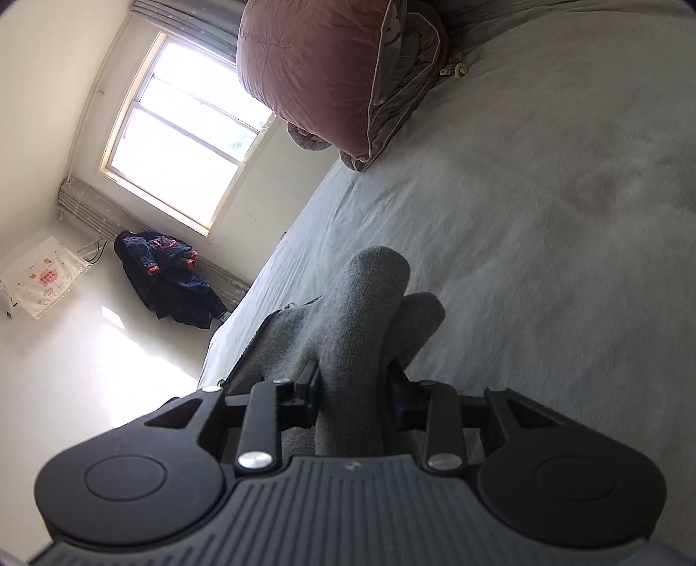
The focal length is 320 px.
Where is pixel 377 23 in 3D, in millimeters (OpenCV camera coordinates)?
(41, -437, 401)

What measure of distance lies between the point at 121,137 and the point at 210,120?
0.88 meters

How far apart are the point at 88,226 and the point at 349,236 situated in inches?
114.37

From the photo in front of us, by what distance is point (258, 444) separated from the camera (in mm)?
63

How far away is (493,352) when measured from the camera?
19.0 cm

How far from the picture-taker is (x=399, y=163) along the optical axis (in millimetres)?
542

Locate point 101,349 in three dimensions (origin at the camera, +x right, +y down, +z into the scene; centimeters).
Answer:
(-178.4, 43.4, 175.7)

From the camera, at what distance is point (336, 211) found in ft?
2.58

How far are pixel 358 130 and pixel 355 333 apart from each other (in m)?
0.57

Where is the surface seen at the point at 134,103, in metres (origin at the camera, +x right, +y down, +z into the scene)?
(-1.799, -1.525, 1.886)

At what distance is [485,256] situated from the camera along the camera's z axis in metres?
0.24

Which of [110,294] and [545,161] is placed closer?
[545,161]

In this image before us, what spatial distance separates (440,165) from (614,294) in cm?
30.5

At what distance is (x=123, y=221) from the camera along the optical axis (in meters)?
2.28

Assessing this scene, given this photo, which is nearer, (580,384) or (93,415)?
(580,384)

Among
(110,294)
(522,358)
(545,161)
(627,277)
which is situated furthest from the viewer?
(110,294)

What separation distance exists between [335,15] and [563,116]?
1.391ft

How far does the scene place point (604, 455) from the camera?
46mm

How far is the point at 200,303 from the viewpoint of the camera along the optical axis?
2.35 metres

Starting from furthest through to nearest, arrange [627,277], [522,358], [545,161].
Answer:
1. [545,161]
2. [522,358]
3. [627,277]

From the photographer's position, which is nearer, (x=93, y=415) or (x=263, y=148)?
(x=93, y=415)

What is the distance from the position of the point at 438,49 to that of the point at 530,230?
614mm

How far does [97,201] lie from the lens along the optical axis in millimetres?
2135
